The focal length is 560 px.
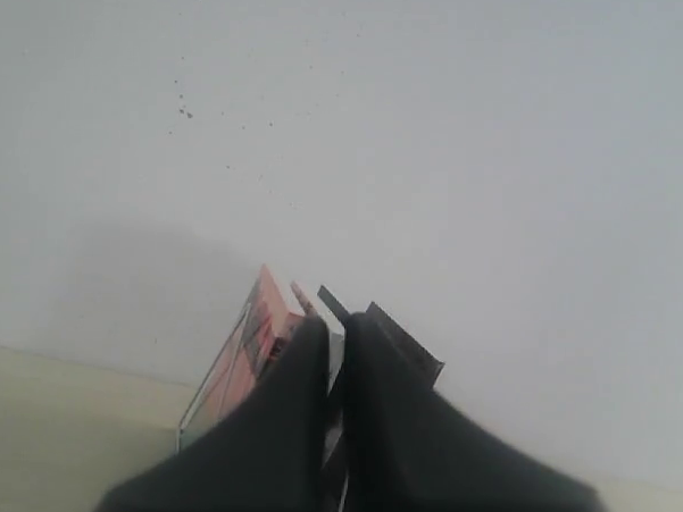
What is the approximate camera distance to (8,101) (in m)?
0.551

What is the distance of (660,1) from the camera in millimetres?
786

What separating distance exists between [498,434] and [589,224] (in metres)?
0.369

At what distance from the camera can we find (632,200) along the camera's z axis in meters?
0.884

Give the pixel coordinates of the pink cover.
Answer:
(260, 337)

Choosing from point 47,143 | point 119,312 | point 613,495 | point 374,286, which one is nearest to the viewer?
point 47,143

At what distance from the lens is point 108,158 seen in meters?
0.599

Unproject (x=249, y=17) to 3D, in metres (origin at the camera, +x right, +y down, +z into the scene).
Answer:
(-0.101, -0.262, 0.605)

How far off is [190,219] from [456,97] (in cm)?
37.1

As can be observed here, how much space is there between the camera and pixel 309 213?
2.305 feet

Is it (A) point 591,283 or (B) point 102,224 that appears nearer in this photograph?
(B) point 102,224

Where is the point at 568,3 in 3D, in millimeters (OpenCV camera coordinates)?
(301, -334, 737)

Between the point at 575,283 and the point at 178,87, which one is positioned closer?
the point at 178,87

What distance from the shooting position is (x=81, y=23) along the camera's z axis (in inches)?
21.74

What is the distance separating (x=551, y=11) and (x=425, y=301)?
42.3 cm

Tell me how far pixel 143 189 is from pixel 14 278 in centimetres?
16.4

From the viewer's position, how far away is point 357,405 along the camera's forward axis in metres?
0.094

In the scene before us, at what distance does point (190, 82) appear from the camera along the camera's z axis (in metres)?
0.604
